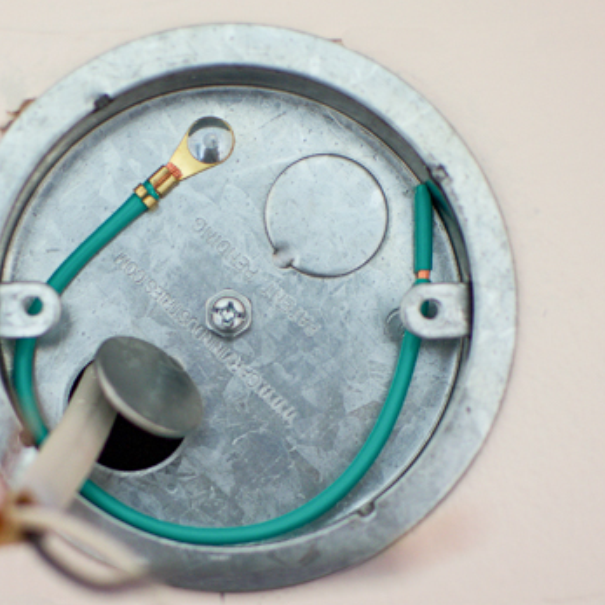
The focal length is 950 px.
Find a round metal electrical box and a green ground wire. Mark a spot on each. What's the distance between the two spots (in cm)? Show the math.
Round metal electrical box: pixel (246, 292), depth ≈ 17.4 cm
Green ground wire: pixel (260, 527), depth ≈ 16.5 cm
Difference in the image plane ≈ 4.2 cm
Depth difference = 17.4 - 16.5 = 0.9 cm
Total distance = √(difference in the image plane² + depth difference²) = √(4.2² + 0.9²) = 4.3 cm
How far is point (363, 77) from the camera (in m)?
0.17
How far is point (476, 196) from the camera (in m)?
0.17
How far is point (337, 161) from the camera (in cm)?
17.6
